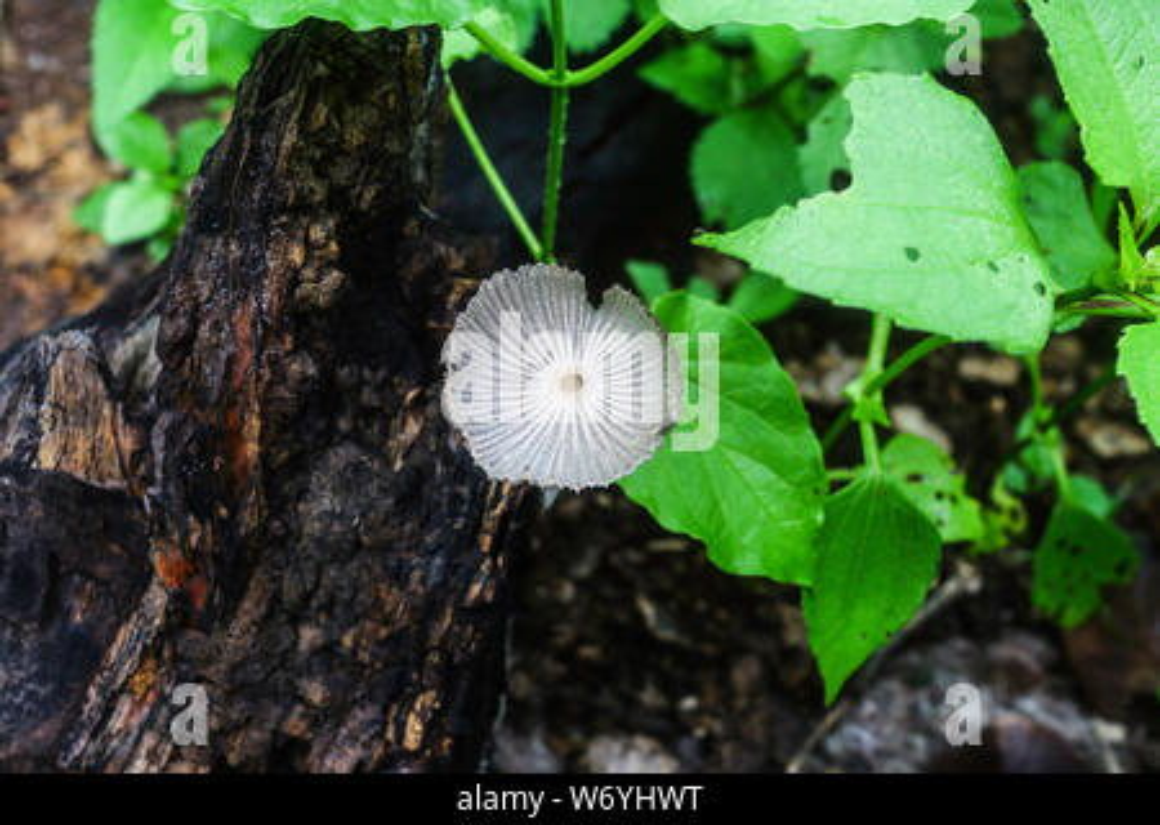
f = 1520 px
(1) open gripper how much for the green leaf located at <913, 223>?
Solution: around 25 millimeters
(2) What's the grasp width for the mushroom cap?
Solution: around 27 millimeters
(3) What is the real-world size of the green leaf located at <913, 223> at its longest?
Solution: around 38 millimeters
(4) How far off is the mushroom cap located at <558, 380> from the green leaf located at <913, 223>?
Solution: around 48 millimeters
